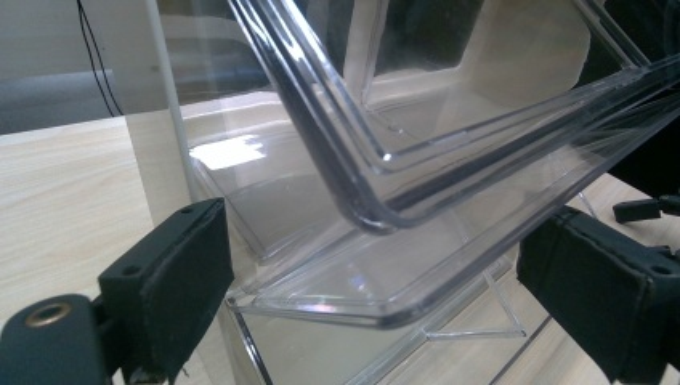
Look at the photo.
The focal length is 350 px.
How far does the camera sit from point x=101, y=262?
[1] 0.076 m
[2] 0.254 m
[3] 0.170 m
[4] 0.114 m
2
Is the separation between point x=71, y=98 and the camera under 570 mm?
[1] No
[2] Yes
1
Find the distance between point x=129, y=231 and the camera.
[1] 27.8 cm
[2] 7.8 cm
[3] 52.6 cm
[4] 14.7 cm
1
